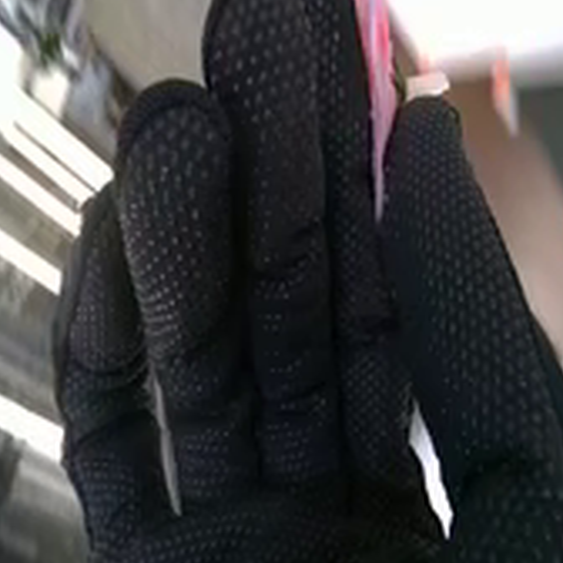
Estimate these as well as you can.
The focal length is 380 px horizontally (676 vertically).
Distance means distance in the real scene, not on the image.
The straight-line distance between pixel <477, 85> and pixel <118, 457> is 268 mm.
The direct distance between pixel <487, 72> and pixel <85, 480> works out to 268 mm.
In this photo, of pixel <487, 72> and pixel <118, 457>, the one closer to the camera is pixel <118, 457>.
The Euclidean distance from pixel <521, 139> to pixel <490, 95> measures 35 mm.
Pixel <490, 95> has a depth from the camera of 267 mm.
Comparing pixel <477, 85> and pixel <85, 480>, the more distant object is pixel <477, 85>.
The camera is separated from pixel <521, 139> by 279 mm.
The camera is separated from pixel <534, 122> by 260 mm.
